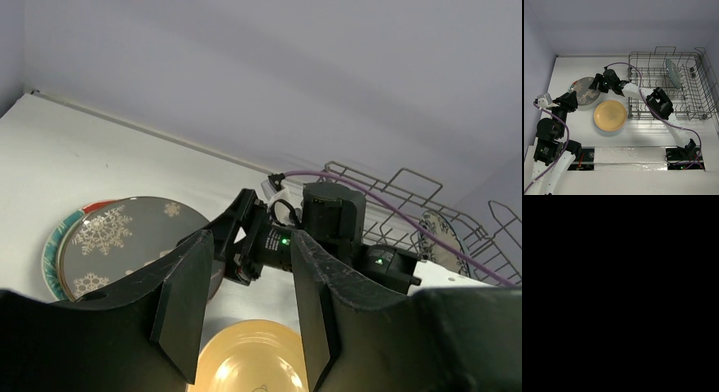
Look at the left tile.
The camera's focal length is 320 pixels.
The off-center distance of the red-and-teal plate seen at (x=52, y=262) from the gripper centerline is 259 mm left.
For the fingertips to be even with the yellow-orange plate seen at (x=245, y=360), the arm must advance 20 mm.
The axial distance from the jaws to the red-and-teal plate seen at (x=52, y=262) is 109 mm.
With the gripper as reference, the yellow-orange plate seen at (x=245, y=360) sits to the left.
